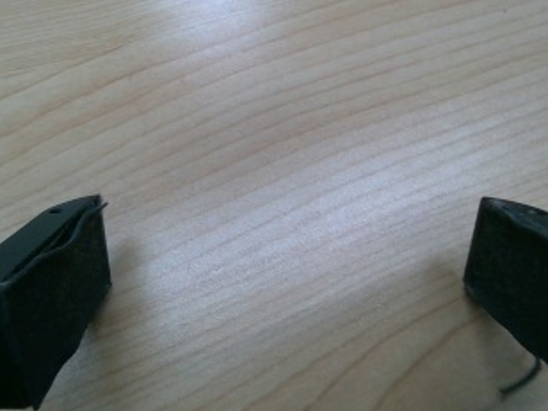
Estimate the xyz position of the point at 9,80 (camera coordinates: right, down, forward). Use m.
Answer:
(-0.088, -0.042, 0.122)

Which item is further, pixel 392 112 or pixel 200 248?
pixel 392 112

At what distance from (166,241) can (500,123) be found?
0.349ft

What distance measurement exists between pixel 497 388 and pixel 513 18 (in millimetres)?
125

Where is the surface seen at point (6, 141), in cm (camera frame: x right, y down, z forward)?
(-8.2, -2.0, 11.2)

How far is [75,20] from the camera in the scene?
0.135 m

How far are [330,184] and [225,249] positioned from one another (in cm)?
3.5

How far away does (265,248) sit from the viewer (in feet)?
0.336

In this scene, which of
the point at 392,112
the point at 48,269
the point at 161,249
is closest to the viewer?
the point at 48,269

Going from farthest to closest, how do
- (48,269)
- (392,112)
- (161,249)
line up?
(392,112), (161,249), (48,269)

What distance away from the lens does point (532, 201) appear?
0.112m

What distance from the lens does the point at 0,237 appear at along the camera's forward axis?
0.099 m

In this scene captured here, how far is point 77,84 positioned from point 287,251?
88 mm

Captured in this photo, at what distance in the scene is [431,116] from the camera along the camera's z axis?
0.123 meters

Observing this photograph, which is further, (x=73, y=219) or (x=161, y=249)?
(x=161, y=249)

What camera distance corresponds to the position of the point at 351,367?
0.091 meters

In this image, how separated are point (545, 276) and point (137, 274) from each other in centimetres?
8.8

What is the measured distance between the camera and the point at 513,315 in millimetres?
80

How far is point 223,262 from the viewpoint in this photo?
0.100 m

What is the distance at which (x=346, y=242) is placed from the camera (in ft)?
0.342

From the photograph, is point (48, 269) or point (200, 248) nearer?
point (48, 269)

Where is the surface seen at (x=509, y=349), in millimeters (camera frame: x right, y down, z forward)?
(56, 34, 95)

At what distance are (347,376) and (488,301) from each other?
0.114 feet
